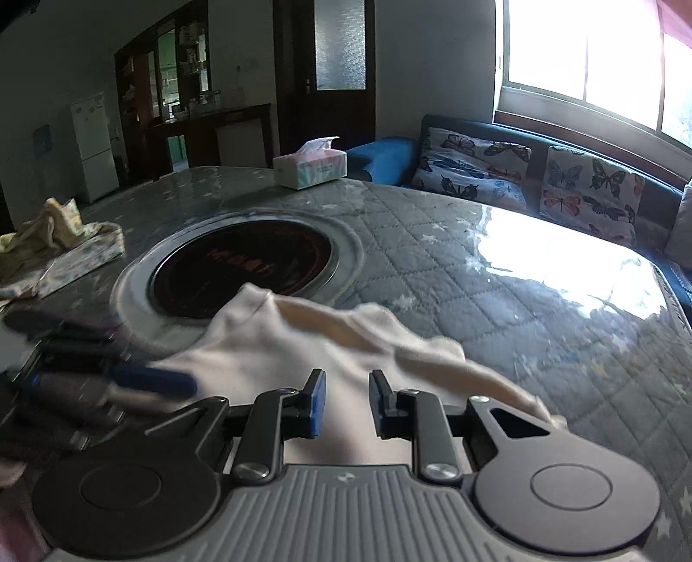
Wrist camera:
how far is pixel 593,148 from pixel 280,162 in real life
about 84.7 inches
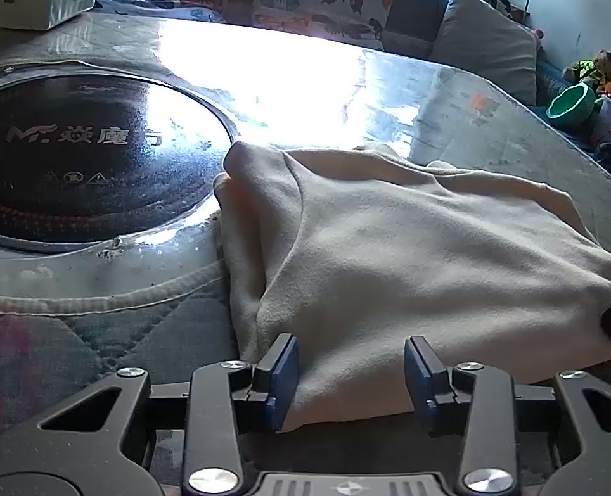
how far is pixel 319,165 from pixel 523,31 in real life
about 93.7 inches
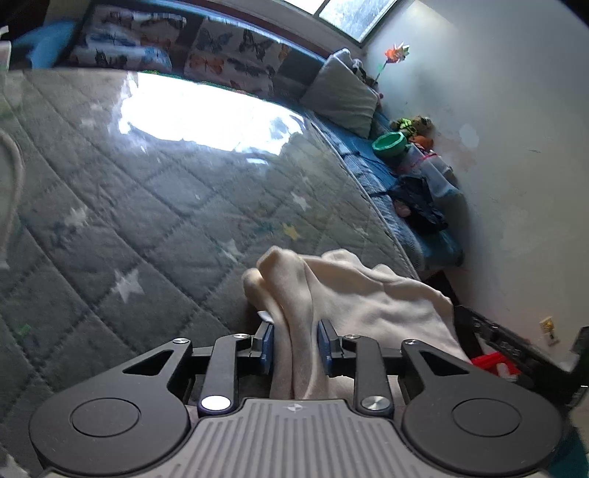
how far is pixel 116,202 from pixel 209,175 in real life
about 4.1 inches
